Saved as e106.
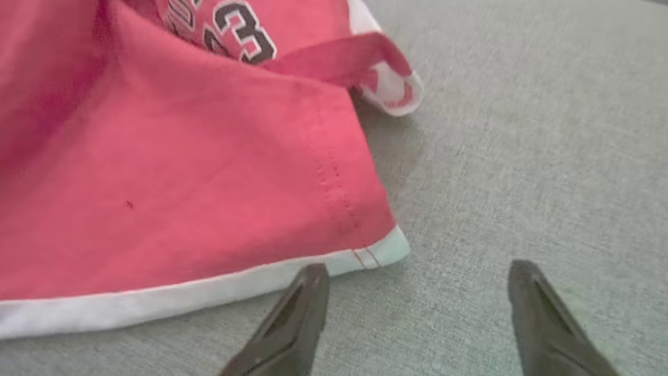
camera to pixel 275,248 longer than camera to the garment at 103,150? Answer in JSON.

{"result": false}

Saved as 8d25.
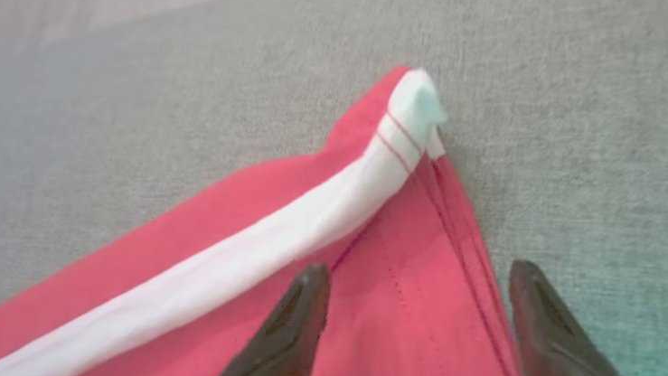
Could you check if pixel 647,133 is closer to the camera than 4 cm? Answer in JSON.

{"result": false}

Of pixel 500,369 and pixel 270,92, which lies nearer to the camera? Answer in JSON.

{"result": "pixel 500,369"}

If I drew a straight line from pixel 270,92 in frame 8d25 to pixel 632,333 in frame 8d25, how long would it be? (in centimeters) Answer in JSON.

{"result_cm": 14.1}

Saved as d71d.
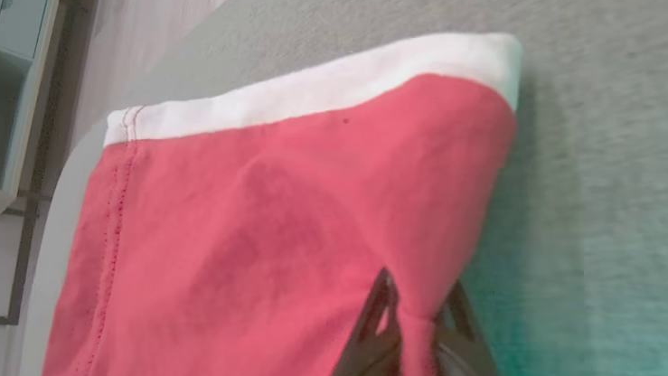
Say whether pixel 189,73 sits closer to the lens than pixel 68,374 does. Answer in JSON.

{"result": false}

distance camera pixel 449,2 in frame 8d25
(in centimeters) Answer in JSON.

{"result_cm": 15.0}

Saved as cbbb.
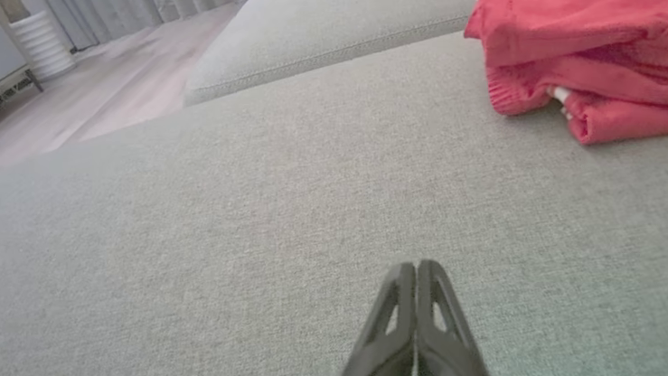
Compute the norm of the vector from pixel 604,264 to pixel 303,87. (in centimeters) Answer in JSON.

{"result_cm": 30.3}

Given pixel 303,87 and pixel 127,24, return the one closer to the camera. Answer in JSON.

{"result": "pixel 303,87"}

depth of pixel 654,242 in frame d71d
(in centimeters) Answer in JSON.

{"result_cm": 7.9}

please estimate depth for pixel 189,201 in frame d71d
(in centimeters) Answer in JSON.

{"result_cm": 14.7}

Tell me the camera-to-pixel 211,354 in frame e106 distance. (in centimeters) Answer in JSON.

{"result_cm": 15.7}

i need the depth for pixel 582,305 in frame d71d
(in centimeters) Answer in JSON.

{"result_cm": 8.6}

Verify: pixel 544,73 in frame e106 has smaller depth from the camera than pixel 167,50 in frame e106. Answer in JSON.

{"result": false}

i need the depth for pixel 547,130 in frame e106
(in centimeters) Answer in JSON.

{"result_cm": 20.1}

